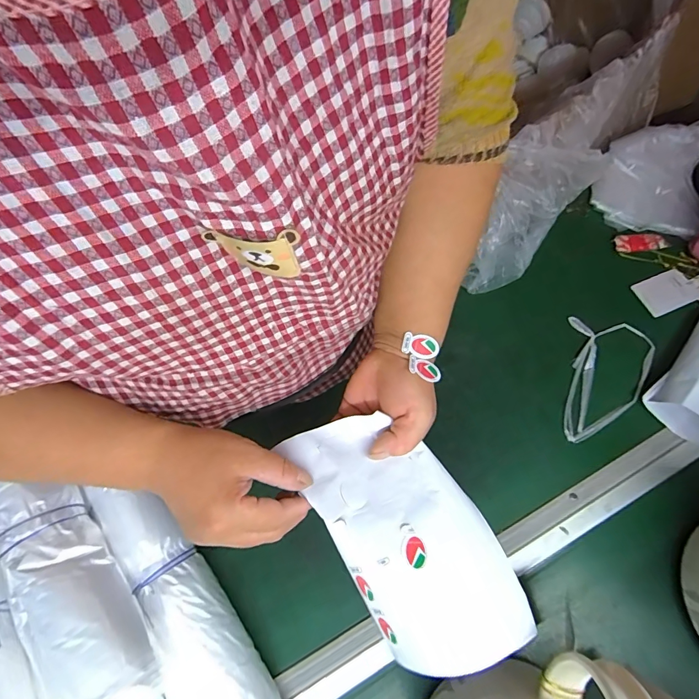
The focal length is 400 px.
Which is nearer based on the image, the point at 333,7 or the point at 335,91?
the point at 333,7

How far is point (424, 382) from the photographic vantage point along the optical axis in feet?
1.031

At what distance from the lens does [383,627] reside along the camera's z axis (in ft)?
0.939

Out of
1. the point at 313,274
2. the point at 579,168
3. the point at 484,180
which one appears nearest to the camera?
the point at 313,274

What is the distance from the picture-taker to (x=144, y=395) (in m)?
0.310

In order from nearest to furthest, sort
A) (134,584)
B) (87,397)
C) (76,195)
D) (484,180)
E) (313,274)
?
(76,195), (313,274), (87,397), (484,180), (134,584)

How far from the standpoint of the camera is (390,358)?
0.330 metres

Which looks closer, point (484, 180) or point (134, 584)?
point (484, 180)

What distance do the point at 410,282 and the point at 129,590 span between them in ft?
1.206

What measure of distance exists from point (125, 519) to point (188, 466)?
0.178m

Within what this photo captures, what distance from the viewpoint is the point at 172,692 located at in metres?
0.330

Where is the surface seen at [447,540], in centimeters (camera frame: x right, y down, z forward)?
(7.0, 13.7, 28.5)

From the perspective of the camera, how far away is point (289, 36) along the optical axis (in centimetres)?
16.3

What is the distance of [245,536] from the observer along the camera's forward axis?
27.8 cm

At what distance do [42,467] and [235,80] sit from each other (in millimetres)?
271

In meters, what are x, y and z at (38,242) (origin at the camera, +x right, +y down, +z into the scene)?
(-0.127, -0.044, 0.163)

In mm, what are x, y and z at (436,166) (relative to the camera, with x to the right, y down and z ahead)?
(68, -144, 313)

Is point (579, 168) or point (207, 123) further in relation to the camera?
point (579, 168)

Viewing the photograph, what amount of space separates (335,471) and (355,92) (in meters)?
0.255

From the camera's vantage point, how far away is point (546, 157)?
478 mm

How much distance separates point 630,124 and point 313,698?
93.9 centimetres

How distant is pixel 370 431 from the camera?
0.330 metres

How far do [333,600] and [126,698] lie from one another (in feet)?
0.631
